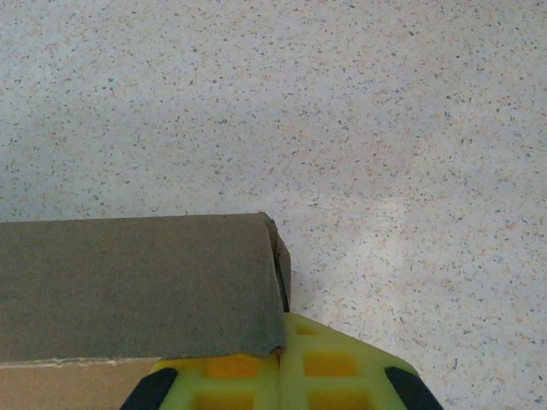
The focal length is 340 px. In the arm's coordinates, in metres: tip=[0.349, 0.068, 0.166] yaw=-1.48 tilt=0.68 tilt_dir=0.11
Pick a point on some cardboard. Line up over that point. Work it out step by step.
Cardboard: pixel (101, 295)
Spot straight below the gripper: (283, 302)
Gap right in the image ≈ -0.047 m
Gap up in the image ≈ 0.011 m
Image right, in the arm's axes = (cos(yaw), sin(yaw)) = (cos(-1.48), sin(-1.48)) = (0.091, -0.996)
Image up, in the arm's axes = (-sin(yaw), cos(yaw)) = (0.996, 0.091)
Move = gap right × image right + gap up × image up = -0.047 × (0.091, -0.996) + 0.011 × (0.996, 0.091) = (0.007, 0.048) m
Target = tip + move = (0.349, 0.068) + (0.007, 0.048) = (0.356, 0.116) m
Distance to move = √(0.007² + 0.048²) = 0.049 m
Lined up before the move (within 0.02 m)? 0.049 ≥ 0.02, so no
